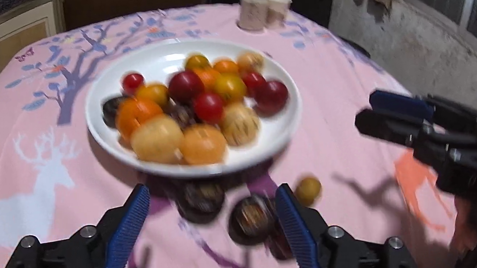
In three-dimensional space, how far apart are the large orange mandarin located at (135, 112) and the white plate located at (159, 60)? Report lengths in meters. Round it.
The distance of the large orange mandarin located at (135, 112) from the white plate located at (159, 60) is about 0.16m.
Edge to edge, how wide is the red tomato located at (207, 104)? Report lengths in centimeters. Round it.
Edge to edge, the red tomato located at (207, 104) spans 3cm.
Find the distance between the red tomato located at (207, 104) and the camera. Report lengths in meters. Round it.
Along the camera's viewing axis, the red tomato located at (207, 104) is 0.21m out.
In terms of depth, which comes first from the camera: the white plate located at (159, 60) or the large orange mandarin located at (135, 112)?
Comparing the white plate located at (159, 60) and the large orange mandarin located at (135, 112), the smaller distance from the camera belongs to the large orange mandarin.
